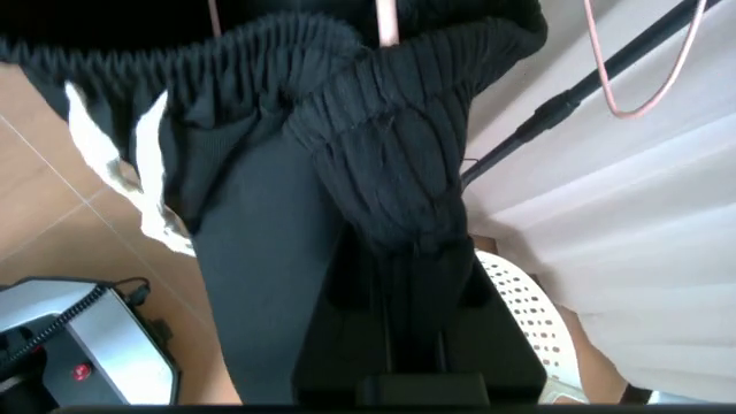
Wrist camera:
Find how much deeper the spot at column 520, row 248 is than the spot at column 680, row 298 in this image. Tell me briefly.

Looks like 31.1 cm.

Find how much deeper the spot at column 499, row 227 is than the spot at column 209, row 354 in this image. Tell me briefly.

Looks like 17.2 cm.

Range to the spot at column 110, row 198? Tell me briefly.

Somewhere near 104.5 cm.

how far is the spot at column 680, row 298 from the spot at column 520, row 248 in real life
Tell me briefly.

I'd say 41.4 cm.

The spot at column 612, row 306 — depth? Tell me briefly.

Its depth is about 108.0 cm.

If I'm looking through this camera, how far away is the spot at column 501, row 282? Tell me briefly.

Its depth is about 104.8 cm.

how far is the spot at column 209, row 354 from the spot at column 501, row 282 in real life
Tell me briefly.

84.0 cm

How far does the spot at column 612, row 306 sit from the spot at column 499, row 227? Tell me briefly.

39.2 cm

